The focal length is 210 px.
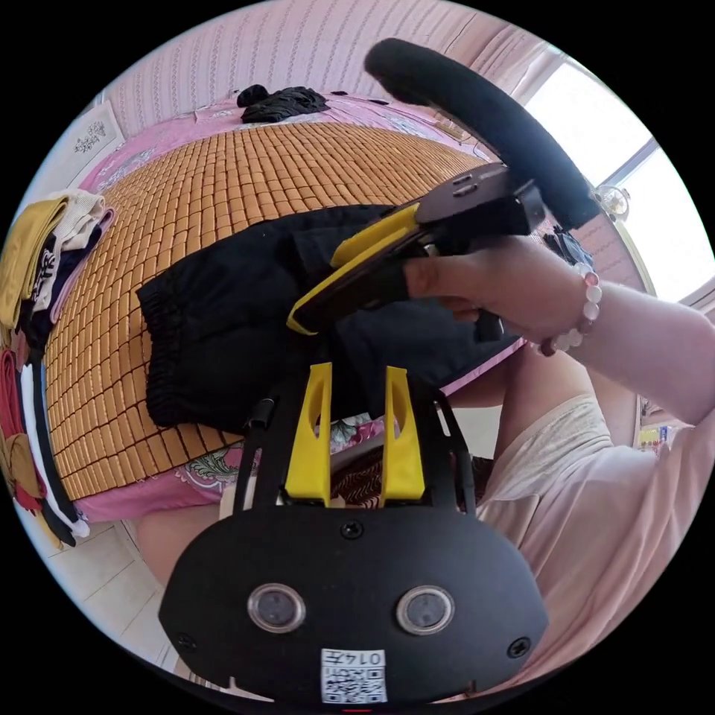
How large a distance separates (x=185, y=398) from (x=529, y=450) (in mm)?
403

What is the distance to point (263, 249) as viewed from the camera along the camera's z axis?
0.682 feet

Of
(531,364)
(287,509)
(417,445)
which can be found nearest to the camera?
(287,509)

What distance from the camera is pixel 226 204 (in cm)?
23.3

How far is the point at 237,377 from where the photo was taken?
0.169 m

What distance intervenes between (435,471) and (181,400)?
211 mm

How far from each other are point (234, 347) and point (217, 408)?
5.9cm

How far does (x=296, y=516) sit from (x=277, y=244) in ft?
0.857

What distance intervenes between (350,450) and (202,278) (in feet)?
0.841

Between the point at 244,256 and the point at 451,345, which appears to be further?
the point at 451,345

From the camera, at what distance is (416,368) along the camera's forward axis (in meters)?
0.226

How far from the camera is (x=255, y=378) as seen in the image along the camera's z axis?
0.175 meters

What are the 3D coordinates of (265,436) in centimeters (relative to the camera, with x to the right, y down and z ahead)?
(-3.8, 2.9, 7.6)

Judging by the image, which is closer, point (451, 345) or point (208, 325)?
point (208, 325)

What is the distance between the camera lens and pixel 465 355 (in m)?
0.257

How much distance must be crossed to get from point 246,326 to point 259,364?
0.139 feet

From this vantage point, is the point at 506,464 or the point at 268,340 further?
the point at 506,464

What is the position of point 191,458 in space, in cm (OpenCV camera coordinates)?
(-16.9, 9.4, 15.6)

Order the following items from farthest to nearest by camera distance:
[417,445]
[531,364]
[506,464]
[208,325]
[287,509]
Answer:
[531,364] > [506,464] > [208,325] > [417,445] > [287,509]

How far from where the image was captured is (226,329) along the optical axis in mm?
178

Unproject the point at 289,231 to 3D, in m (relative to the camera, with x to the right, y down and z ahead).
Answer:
(-0.088, -0.164, 0.221)

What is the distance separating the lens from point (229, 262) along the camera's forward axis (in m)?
0.188

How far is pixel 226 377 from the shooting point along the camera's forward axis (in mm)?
166
